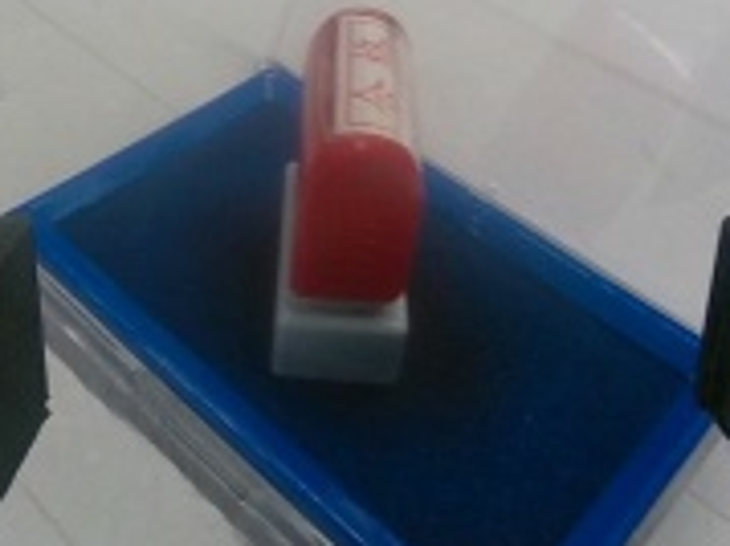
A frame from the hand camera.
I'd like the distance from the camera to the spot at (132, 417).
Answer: 17.3cm.
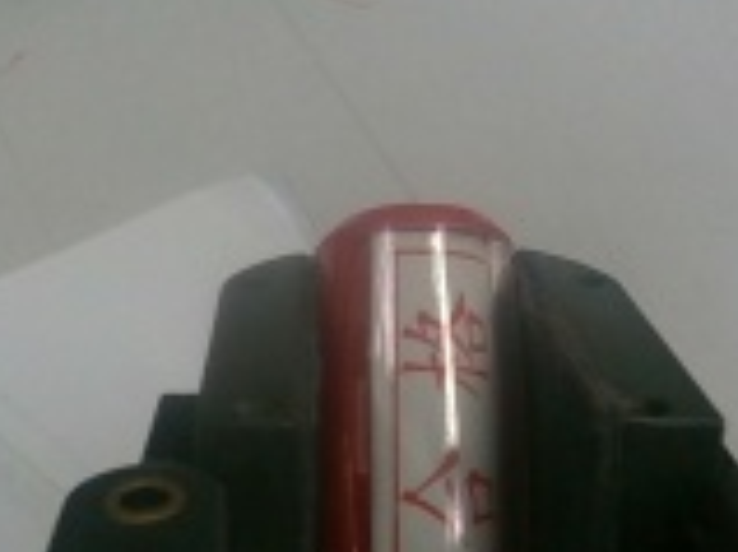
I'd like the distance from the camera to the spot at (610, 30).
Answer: 31.3cm.
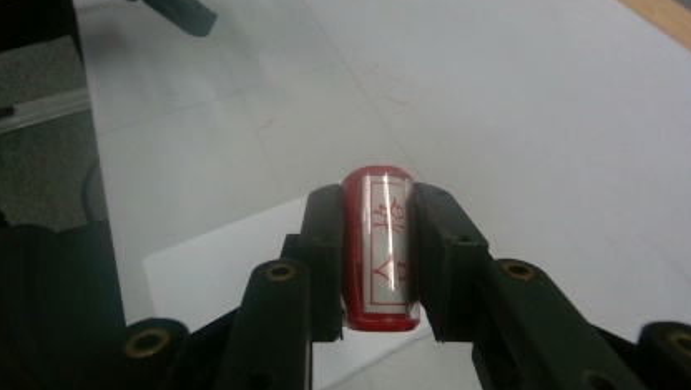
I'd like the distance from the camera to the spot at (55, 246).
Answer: 32.3cm.
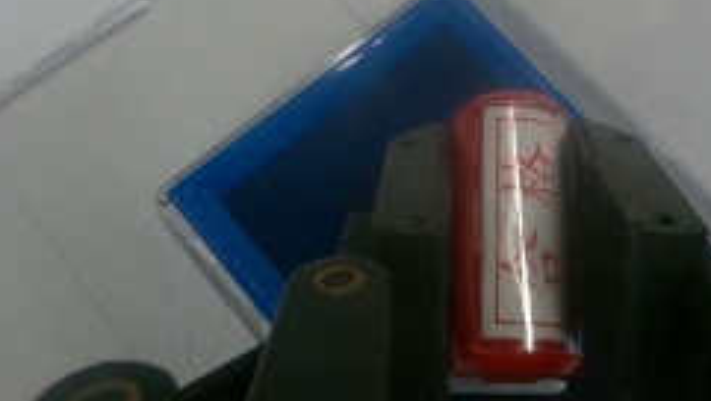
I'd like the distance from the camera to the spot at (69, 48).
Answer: 17.1cm.
